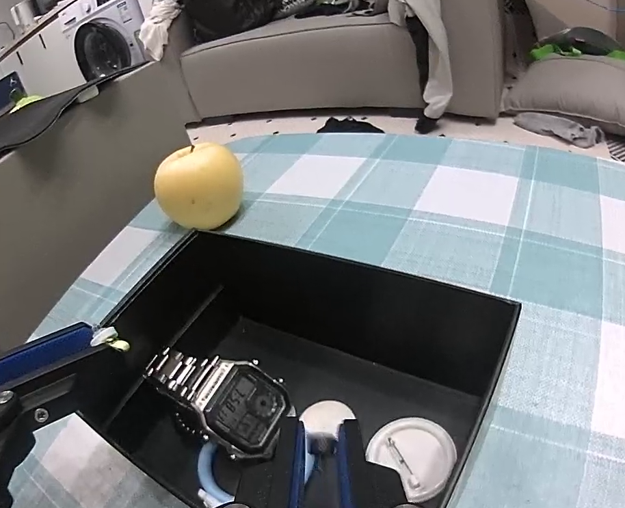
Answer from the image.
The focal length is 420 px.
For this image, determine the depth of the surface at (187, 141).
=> 52.7 centimeters
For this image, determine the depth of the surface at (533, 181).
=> 32.7 centimeters
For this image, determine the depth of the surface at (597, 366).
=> 18.5 centimeters
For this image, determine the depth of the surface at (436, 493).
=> 15.4 centimeters
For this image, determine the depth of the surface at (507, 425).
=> 17.5 centimeters
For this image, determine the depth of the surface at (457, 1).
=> 97.3 centimeters
